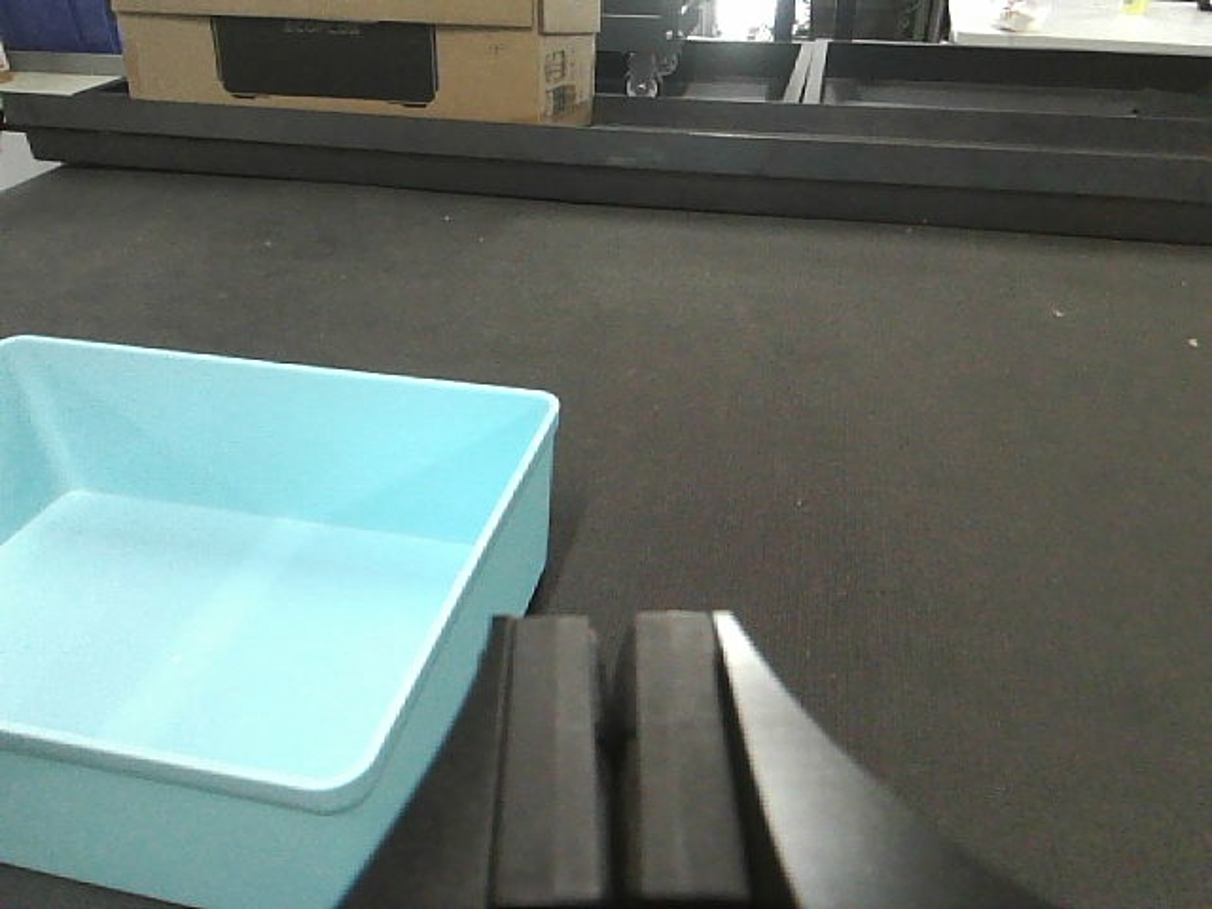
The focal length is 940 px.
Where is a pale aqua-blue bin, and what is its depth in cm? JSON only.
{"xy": [262, 557], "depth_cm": 51.5}
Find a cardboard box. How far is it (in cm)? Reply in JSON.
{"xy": [506, 61], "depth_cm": 96.0}
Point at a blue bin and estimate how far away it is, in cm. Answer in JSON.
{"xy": [86, 33], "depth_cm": 166.7}
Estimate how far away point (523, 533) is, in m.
0.43
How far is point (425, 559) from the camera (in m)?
0.51
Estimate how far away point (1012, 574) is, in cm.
50.3
